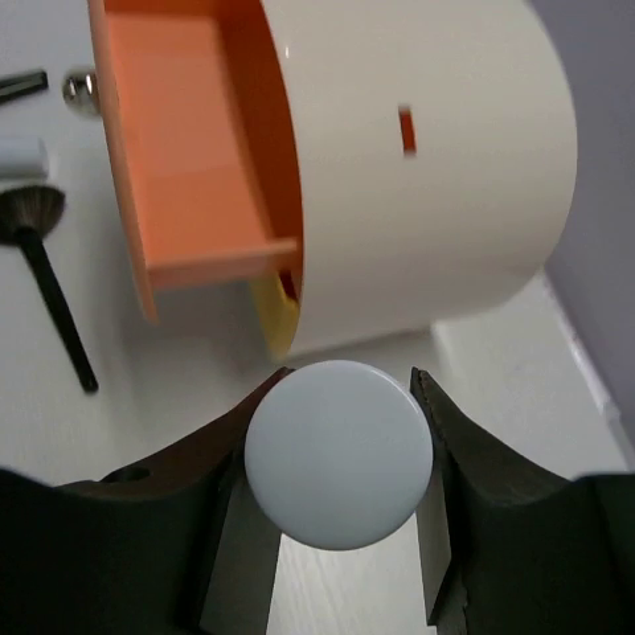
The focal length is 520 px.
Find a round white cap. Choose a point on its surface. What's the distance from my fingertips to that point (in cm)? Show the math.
Where the fingertips would meet: at (354, 383), depth ~ 14.9 cm
Round white cap: at (339, 437), depth ~ 8.5 cm
Forward = object depth - fingertip depth = 8.5 - 14.9 = -6.4 cm
Right of the fingertips ~ 0.0 cm
Down from the fingertips ~ 0.2 cm
Distance = sqrt(forward**2 + right**2 + down**2) = sqrt((-6.4)**2 + 0.0**2 + 0.2**2) = 6.4 cm
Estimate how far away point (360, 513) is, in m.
0.082
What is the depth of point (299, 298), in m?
0.281
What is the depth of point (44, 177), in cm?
44.1
